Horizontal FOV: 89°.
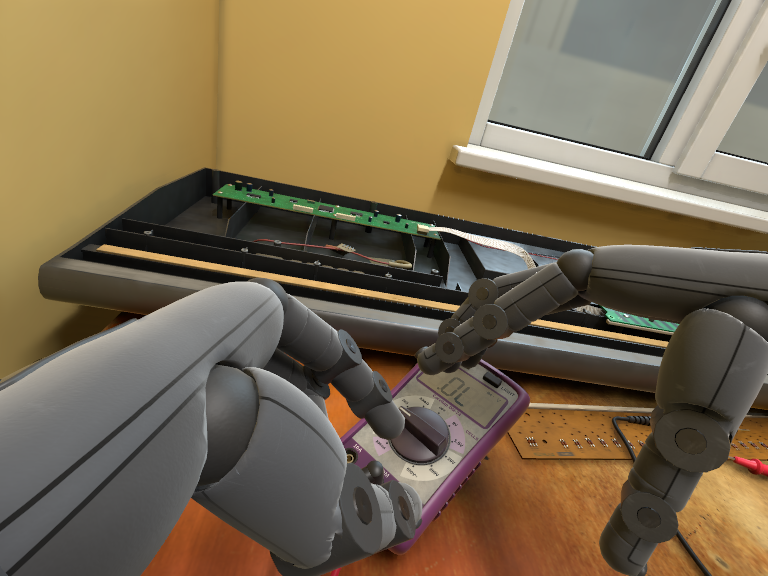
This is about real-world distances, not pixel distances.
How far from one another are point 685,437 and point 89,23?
53.4cm

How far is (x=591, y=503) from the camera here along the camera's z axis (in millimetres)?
279

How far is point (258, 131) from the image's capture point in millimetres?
753

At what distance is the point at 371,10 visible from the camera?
0.671 meters

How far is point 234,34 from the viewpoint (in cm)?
67.8

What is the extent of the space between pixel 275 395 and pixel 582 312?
44.0 centimetres

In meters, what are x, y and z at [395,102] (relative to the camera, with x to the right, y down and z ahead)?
(0.022, -0.348, 0.739)

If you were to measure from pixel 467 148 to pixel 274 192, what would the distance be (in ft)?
1.269

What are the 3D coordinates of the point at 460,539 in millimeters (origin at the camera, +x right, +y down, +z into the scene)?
(46, 150, 235)

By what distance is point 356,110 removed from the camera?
2.438 ft

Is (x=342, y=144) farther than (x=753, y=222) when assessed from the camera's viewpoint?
No

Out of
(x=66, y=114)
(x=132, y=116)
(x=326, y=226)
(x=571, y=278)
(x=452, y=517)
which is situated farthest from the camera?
(x=326, y=226)

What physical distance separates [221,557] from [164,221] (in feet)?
1.365

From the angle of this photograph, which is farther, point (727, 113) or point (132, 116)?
point (727, 113)

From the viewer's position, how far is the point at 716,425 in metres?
0.141

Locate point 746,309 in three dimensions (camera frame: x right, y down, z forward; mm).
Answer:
(127, 8, 138)

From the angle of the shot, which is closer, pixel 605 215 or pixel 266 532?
pixel 266 532

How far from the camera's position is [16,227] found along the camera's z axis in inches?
12.66

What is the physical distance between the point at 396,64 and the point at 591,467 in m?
0.690

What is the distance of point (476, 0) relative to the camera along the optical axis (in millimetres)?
671

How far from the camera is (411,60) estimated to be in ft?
2.324

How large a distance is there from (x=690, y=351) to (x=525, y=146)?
825 millimetres

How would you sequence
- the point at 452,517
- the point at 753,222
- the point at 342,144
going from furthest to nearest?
the point at 753,222 > the point at 342,144 > the point at 452,517
